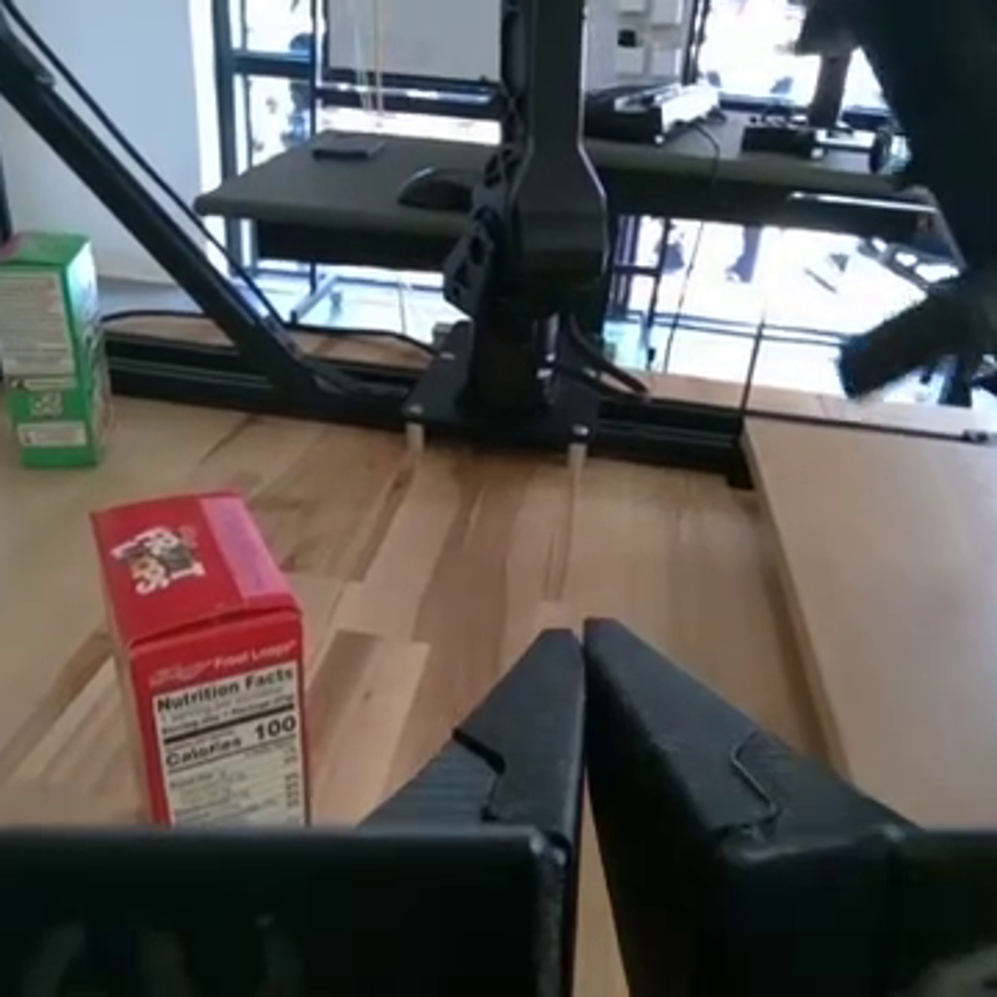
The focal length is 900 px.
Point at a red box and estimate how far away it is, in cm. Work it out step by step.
Position in the image: (198, 596)
Endpoints: (123, 681), (302, 648)
Size in pixels = √((302 − 123)² + (681 − 648)²) = 182 px
Real size ≈ 4.3 cm
Depth = focal length × real size ÷ size in pixels = 900 × 4.3 ÷ 182 = 21.3 cm
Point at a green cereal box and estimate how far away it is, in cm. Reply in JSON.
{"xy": [37, 275], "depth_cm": 47.4}
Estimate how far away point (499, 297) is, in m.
0.554
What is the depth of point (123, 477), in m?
0.524
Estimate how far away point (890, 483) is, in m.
0.499
